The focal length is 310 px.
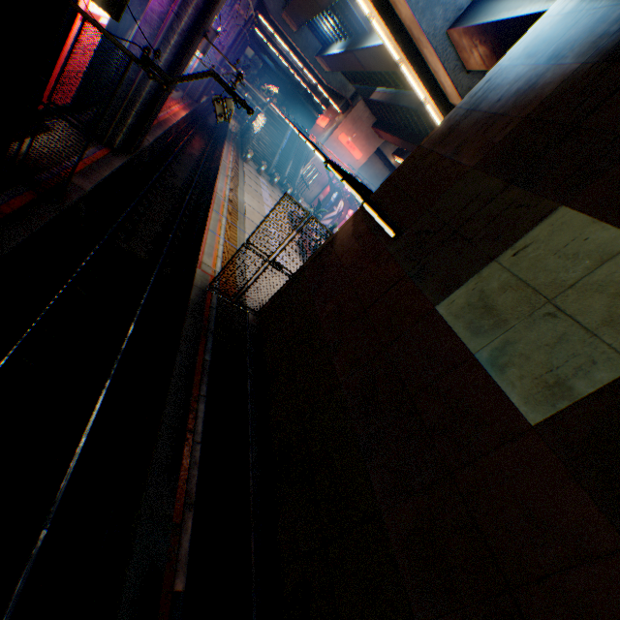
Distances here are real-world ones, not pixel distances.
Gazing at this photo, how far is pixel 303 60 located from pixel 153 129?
29004 mm

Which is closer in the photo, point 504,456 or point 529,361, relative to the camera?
point 504,456

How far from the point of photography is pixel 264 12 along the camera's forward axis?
1439 inches

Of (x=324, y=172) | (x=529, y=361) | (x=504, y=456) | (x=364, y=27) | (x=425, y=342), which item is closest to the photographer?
(x=504, y=456)

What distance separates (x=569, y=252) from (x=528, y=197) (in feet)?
5.89

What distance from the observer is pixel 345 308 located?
940 centimetres

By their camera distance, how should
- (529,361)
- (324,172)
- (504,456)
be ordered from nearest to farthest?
1. (504,456)
2. (529,361)
3. (324,172)

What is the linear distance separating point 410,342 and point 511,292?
2214 mm

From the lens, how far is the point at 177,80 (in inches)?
254

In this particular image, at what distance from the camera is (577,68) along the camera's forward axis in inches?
287

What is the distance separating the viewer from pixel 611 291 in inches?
186

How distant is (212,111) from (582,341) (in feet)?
204

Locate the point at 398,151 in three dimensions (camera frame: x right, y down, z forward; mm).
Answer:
(13216, -23615, 46219)

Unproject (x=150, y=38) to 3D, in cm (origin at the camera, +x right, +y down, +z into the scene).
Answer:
(-654, -1116, 1273)

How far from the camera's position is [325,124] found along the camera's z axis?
48531 mm

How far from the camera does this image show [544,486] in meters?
4.22

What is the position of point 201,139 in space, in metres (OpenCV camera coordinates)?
(-12.02, -19.03, 34.50)

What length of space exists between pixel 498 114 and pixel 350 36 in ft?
90.1

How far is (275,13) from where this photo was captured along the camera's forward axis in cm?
3572

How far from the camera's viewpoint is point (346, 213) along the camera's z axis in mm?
35906

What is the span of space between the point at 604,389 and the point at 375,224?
24.8ft

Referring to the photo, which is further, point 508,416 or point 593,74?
point 593,74
